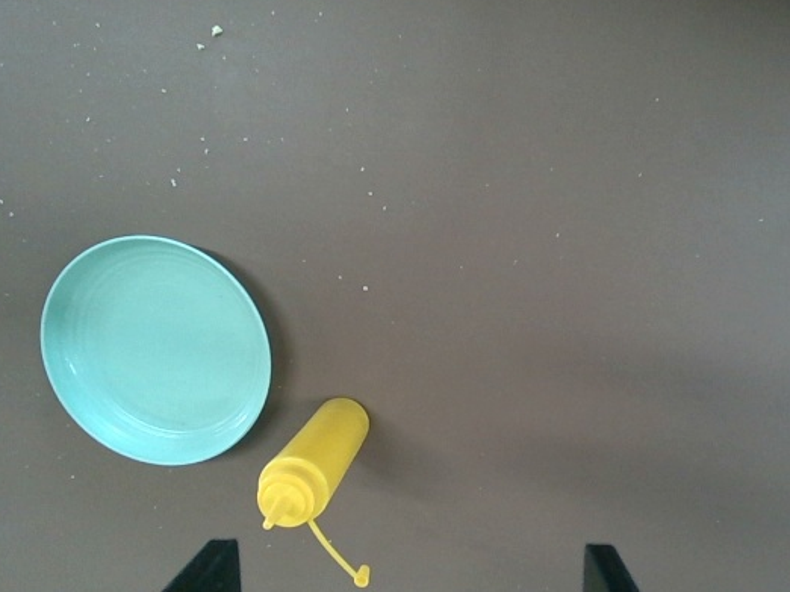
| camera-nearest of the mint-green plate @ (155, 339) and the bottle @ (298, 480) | bottle |
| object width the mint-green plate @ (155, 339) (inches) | 7.7 |
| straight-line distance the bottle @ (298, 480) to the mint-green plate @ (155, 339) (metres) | 0.226 |
